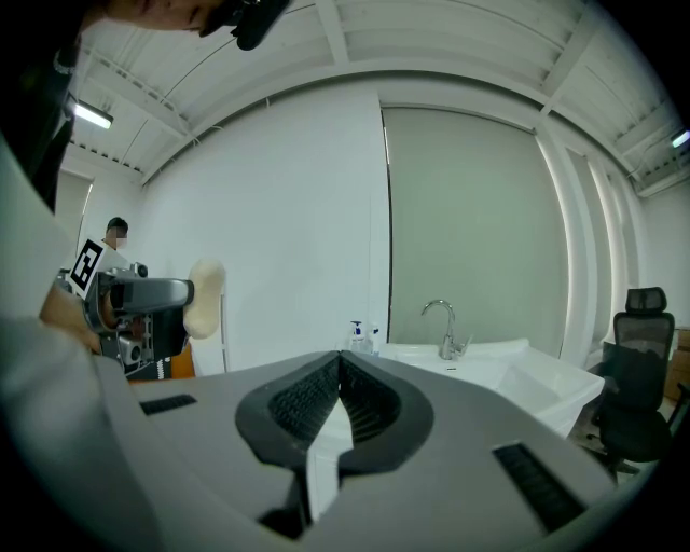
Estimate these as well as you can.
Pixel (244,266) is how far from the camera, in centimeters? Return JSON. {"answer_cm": 90.2}
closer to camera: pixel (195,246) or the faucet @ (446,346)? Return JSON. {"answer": "faucet @ (446,346)"}
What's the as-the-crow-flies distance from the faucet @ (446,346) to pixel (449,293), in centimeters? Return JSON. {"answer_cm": 33.7}
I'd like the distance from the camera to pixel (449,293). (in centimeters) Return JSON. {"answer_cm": 81.2}
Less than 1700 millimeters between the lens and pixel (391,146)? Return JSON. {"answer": true}
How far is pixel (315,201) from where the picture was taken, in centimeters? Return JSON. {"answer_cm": 82.6}
